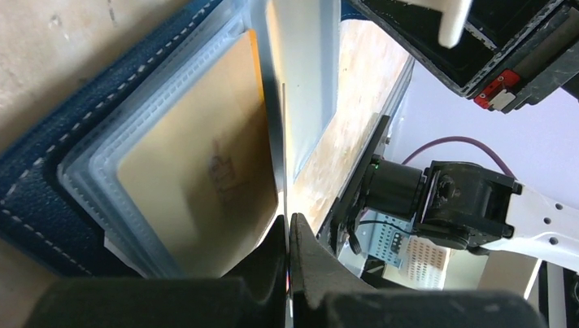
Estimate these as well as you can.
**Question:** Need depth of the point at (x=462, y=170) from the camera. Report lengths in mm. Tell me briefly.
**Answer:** From where the picture was taken, the point at (x=462, y=170) is about 359 mm away.

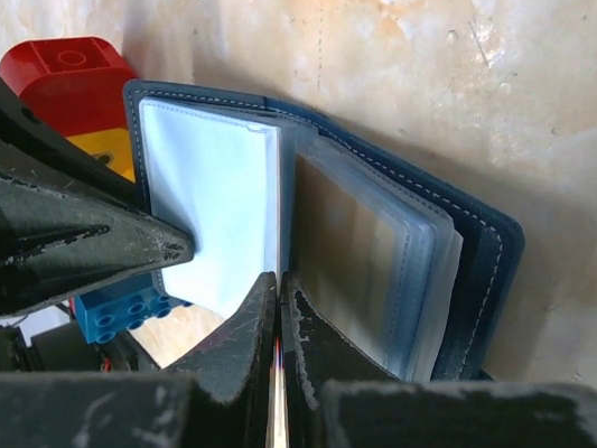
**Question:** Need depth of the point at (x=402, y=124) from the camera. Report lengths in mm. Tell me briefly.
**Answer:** From where the picture was taken, the point at (x=402, y=124) is about 131 mm away.

